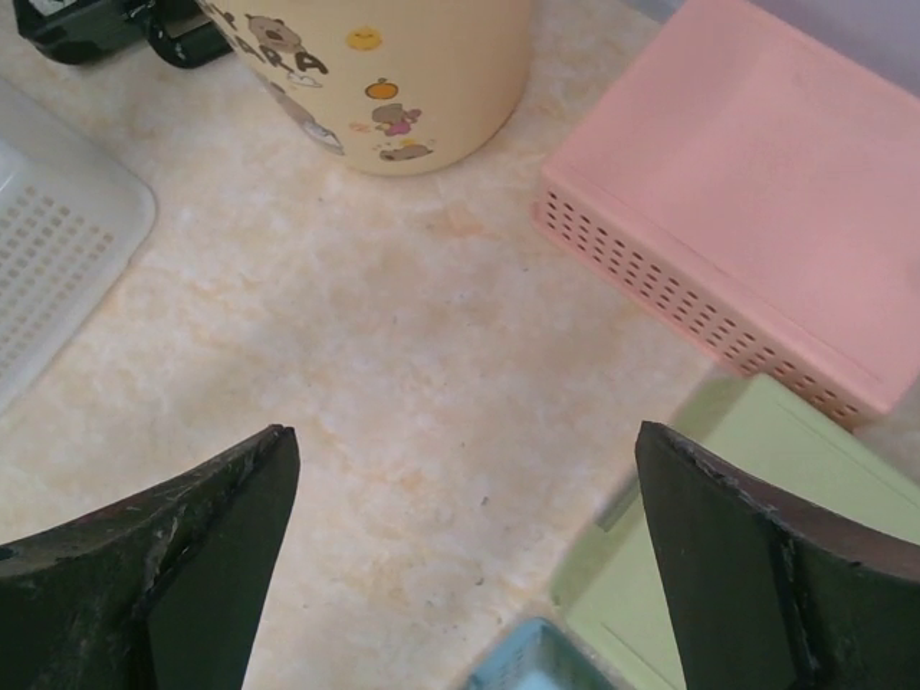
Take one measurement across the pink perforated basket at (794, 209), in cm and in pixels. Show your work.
Actual span ≈ 20.8 cm
Edges: (687, 334), (874, 75)
Span in the image = √((874 − 687)² + (334 − 75)²) = 319 px
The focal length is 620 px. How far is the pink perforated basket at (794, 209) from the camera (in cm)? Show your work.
Depth = focal length × actual span ÷ span in the image = 620 × 20.8 ÷ 319 = 40.4 cm
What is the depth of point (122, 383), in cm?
51.5
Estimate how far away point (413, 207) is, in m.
0.519
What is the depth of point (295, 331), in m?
0.507
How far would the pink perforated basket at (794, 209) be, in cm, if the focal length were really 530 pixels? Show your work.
Depth = focal length × actual span ÷ span in the image = 530 × 20.8 ÷ 319 = 34.6 cm
